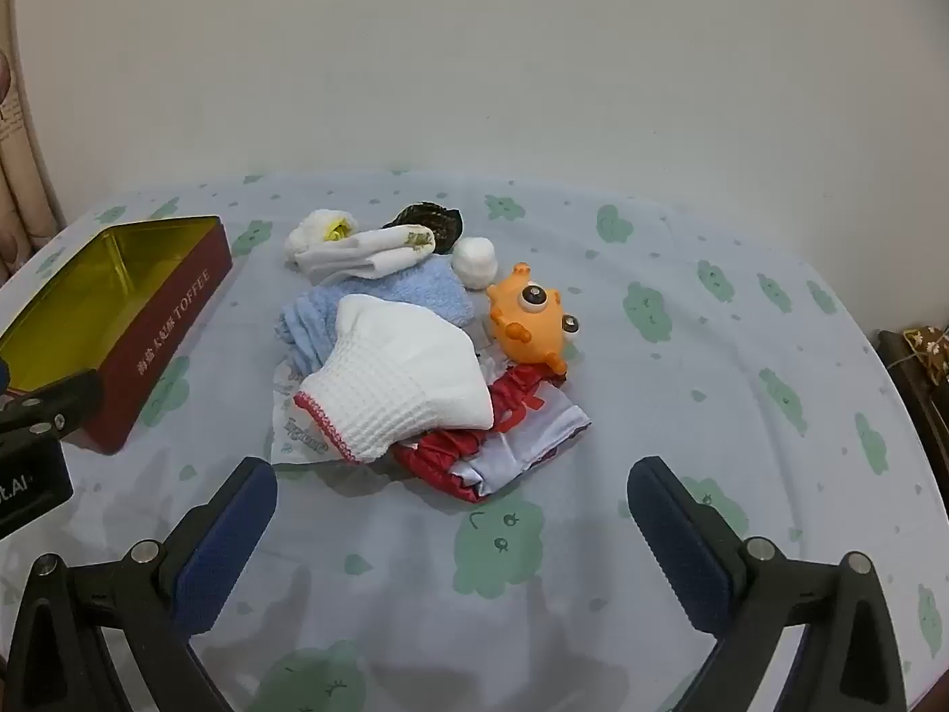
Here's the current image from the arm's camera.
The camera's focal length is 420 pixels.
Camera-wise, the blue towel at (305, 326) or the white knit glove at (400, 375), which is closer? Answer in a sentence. The white knit glove sits closer.
